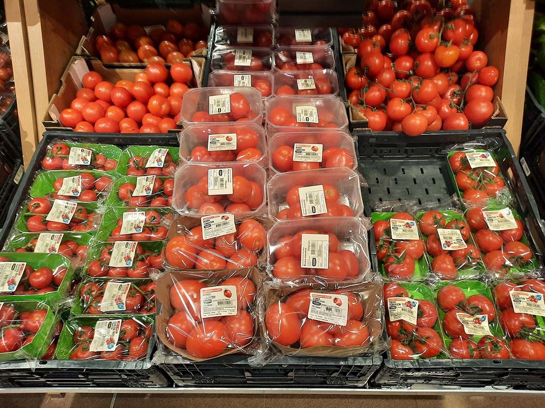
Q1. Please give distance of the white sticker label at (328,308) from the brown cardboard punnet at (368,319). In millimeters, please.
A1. 80 millimeters

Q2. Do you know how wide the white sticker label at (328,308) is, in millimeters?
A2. 66 millimeters

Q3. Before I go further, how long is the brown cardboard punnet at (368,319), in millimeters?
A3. 211 millimeters

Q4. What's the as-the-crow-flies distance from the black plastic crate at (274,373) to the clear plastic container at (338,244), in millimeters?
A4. 269 millimeters

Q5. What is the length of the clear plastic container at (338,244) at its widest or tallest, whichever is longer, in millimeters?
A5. 190 millimeters

